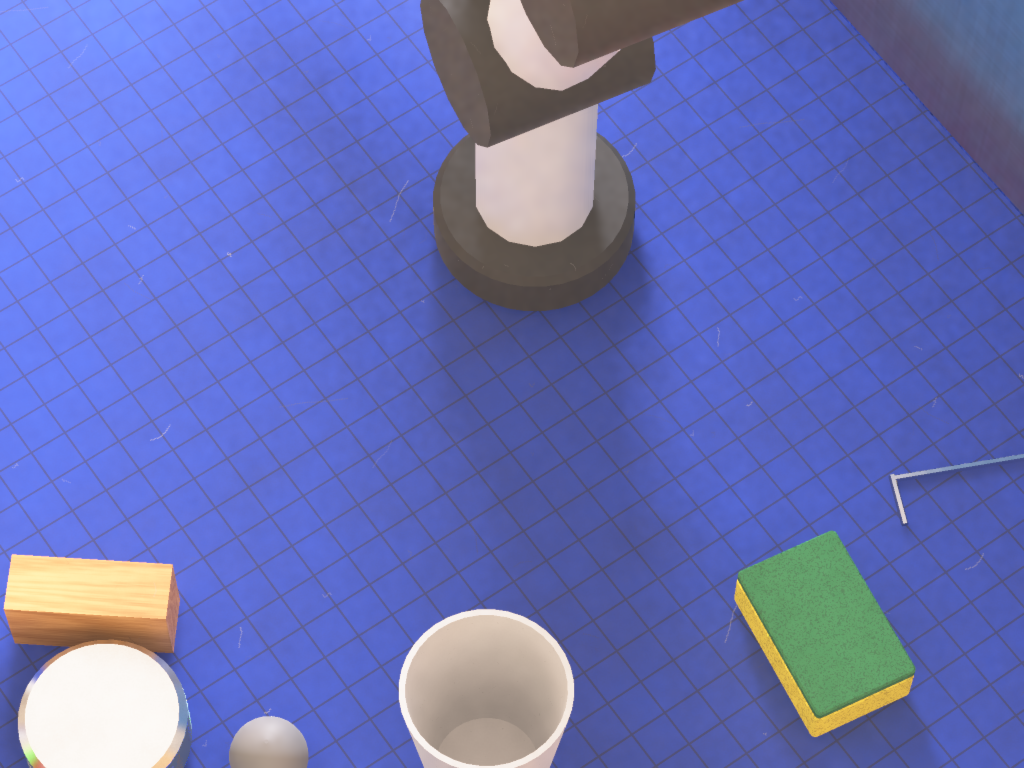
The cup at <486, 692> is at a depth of 165 centimetres.
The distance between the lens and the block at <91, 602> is 166 centimetres.
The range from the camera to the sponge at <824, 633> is 167 centimetres.
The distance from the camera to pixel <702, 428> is 176 centimetres.
